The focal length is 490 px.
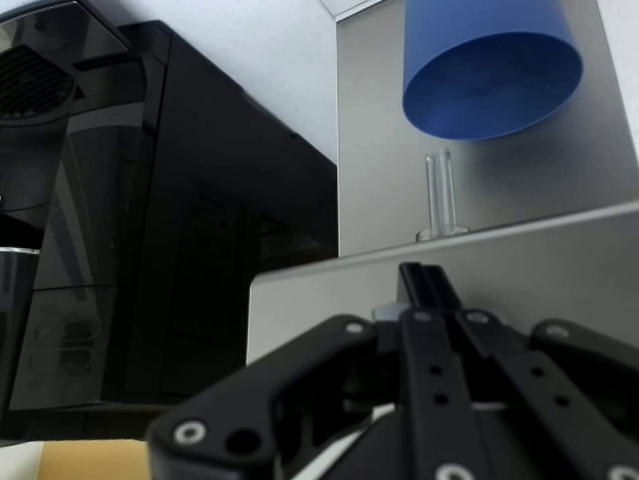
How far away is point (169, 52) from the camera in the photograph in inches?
16.69

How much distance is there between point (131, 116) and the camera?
39.8 cm

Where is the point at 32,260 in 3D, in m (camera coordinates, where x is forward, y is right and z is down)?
(0.374, -0.215, 0.015)

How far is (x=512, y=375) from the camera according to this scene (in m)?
0.095

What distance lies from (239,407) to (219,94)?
42.4cm

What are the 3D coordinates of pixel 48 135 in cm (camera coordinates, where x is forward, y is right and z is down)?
(49.2, -26.7, -10.4)

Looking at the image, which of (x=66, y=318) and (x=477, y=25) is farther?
(x=66, y=318)

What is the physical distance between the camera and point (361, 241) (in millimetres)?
324

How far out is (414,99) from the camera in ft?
0.854

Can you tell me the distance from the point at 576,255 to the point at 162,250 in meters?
0.292

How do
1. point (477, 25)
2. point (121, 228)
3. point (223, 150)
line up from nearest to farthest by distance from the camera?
point (477, 25) < point (121, 228) < point (223, 150)

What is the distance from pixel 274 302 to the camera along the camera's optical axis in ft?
0.761

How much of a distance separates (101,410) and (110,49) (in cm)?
28.2

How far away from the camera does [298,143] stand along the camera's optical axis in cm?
58.8

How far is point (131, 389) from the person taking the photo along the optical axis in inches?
12.85

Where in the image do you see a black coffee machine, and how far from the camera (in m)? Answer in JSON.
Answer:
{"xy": [107, 233], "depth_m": 0.355}

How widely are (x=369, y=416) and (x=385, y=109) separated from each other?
0.262 meters

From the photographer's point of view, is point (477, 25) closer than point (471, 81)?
Yes
